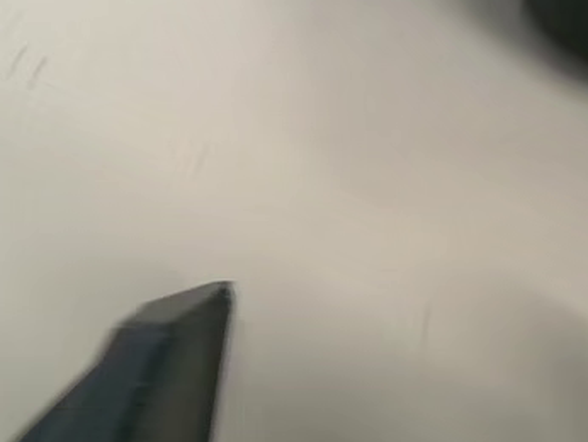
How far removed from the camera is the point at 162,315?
0.082m

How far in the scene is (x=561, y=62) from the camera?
0.454 ft

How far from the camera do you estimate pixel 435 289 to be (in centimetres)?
11.2

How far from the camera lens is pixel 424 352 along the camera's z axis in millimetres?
106

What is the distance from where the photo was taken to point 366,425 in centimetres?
10.0

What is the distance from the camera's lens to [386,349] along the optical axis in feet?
0.351

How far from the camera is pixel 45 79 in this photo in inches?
6.06

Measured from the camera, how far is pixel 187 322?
0.082m

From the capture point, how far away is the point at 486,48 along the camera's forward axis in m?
0.141
